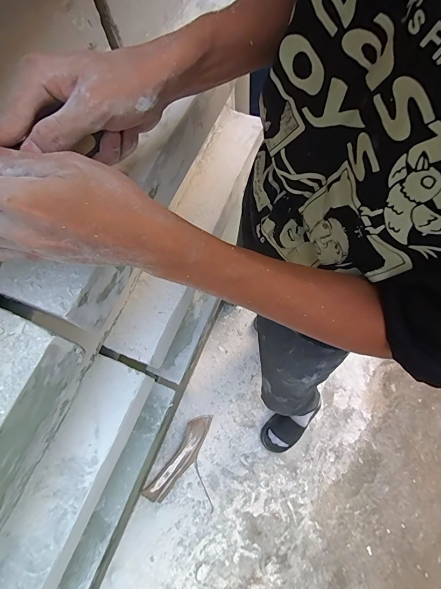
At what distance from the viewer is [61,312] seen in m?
0.294

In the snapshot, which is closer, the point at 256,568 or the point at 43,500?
the point at 43,500

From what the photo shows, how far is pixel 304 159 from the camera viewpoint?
31.4 centimetres

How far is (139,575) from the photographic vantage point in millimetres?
1067

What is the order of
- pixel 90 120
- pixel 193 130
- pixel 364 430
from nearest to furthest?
pixel 90 120
pixel 193 130
pixel 364 430

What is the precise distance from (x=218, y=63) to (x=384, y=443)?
1.342 m

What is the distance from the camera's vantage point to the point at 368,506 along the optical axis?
1.134 m

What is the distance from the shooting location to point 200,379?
1303mm

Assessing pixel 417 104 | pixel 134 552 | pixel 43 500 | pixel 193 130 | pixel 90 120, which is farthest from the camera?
pixel 134 552

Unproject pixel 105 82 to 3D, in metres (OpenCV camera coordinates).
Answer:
(-0.076, -0.140, 0.212)

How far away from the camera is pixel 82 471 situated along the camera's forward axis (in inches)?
19.54

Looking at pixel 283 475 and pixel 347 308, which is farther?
pixel 283 475

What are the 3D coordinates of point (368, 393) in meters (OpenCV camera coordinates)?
(0.588, 0.392, 1.273)

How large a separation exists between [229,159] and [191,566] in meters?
1.279

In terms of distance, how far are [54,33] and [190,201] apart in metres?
0.390

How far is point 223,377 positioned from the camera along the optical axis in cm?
131.2

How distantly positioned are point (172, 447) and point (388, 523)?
0.797 m

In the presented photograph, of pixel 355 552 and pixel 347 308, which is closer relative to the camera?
pixel 347 308

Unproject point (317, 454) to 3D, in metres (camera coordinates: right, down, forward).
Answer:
(0.362, 0.598, 1.202)

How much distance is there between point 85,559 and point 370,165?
892mm

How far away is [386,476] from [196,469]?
68.9 cm

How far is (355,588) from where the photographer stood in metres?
1.052

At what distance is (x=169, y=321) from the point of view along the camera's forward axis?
0.577 meters
